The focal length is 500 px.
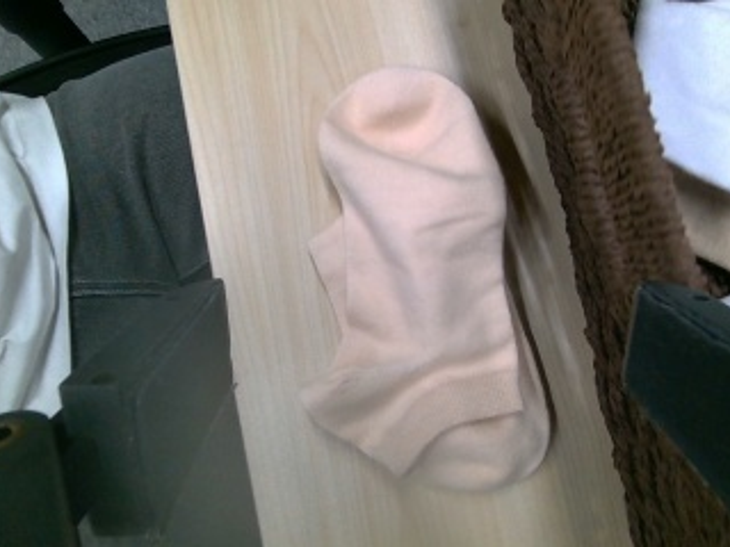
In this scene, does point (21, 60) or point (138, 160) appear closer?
point (138, 160)

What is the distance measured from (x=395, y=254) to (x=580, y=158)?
0.094m

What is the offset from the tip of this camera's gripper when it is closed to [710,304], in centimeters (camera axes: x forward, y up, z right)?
(-3.2, 0.1, 4.5)

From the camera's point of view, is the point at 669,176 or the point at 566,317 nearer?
the point at 669,176

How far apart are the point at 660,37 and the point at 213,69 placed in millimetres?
212

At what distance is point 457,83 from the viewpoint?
0.236 meters

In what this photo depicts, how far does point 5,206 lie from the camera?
0.307m

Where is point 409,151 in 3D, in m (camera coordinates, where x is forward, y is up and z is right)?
(0.234, 0.058, 0.021)

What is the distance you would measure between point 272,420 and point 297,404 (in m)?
0.014

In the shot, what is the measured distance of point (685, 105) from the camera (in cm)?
18.5

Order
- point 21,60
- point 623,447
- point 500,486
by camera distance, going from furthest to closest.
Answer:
point 21,60, point 500,486, point 623,447

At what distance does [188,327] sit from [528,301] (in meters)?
0.169

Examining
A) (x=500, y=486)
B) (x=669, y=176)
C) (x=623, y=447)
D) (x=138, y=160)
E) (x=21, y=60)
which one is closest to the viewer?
(x=669, y=176)

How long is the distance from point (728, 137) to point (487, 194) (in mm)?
94

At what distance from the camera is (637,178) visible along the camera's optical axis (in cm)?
11.5

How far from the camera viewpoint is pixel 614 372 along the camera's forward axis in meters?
0.183

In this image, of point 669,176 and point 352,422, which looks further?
point 352,422

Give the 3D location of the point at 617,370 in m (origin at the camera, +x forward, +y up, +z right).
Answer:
(0.181, -0.036, 0.094)

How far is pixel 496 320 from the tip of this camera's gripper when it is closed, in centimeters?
11.4

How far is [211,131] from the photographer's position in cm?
26.0

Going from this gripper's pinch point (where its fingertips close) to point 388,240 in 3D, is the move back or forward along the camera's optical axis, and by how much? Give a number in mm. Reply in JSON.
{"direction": "forward", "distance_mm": 119}

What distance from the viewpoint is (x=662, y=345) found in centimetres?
8.1

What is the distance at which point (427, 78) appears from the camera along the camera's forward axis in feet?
0.773

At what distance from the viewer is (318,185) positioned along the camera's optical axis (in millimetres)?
245

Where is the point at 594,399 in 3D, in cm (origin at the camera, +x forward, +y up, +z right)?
(20.7, -5.4, 9.8)

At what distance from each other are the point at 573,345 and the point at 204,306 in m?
0.172

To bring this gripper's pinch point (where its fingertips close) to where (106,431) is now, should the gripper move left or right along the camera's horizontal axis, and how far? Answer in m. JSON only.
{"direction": "left", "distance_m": 0.046}
